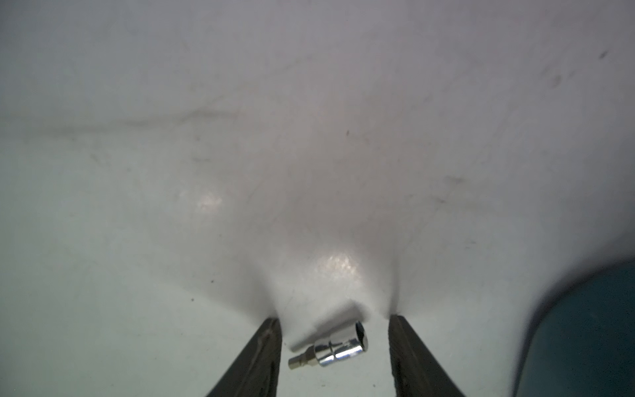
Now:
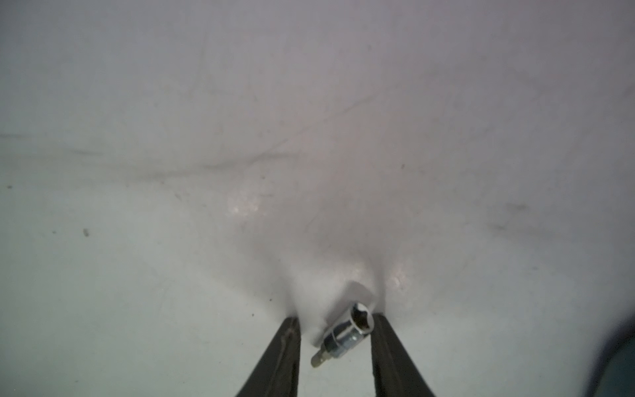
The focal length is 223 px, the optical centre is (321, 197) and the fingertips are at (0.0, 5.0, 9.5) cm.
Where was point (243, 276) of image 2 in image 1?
[179, 254]
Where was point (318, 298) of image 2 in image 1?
[266, 280]
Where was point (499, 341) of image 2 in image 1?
[444, 316]
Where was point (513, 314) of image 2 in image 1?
[456, 289]
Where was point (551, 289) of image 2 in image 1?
[487, 263]
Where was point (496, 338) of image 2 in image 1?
[442, 314]
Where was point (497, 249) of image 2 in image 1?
[440, 223]
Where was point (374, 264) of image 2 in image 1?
[322, 241]
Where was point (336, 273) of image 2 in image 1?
[283, 251]
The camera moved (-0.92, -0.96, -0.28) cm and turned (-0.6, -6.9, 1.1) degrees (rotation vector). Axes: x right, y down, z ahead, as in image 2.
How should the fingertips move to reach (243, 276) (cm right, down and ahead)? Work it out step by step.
In image 1: (179, 254)
Lens distortion: small
Without the rotation = (179, 254) rotated by (0.6, 6.9, -1.1) degrees = (216, 250)
Disparity in x = 216 - 243 = -27 px
Pixels from centre = 216 - 321 = -105 px
Depth = (focal length * move right - pixels from centre * move ahead) / disparity = (223 * (-0.92) - (-105) * (-0.28)) / (-27) = (-205.16 - 29.4) / (-27) = -234.56 / (-27) = 8.7 cm
Right of the camera ~ -3.0 cm
Down from the camera ~ 2.9 cm
Offset = (right, down, depth) - fingertips = (-3.0, 2.9, 8.7) - (0.0, 5.0, 9.5) = (-3.0, -2.1, -0.8) cm
Between the fingers? no
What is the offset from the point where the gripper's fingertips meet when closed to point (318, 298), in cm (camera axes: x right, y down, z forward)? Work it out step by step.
In image 1: (266, 280)
Lens distortion: small
Without the rotation = (266, 280) rotated by (0.6, 6.9, -1.1) degrees = (295, 276)
Disparity in x = 295 - 318 = -23 px
Pixels from centre = 295 - 321 = -26 px
Depth = (focal length * move right - pixels from centre * move ahead) / disparity = (223 * (-0.92) - (-26) * (-0.28)) / (-23) = (-205.16 - 7.28) / (-23) = -212.44 / (-23) = 9.2 cm
Right of the camera ~ -0.1 cm
Down from the camera ~ 3.9 cm
Offset = (right, down, depth) - fingertips = (-0.1, 3.9, 9.2) - (0.0, 5.0, 9.5) = (-0.1, -1.1, -0.3) cm
Between the fingers? maybe
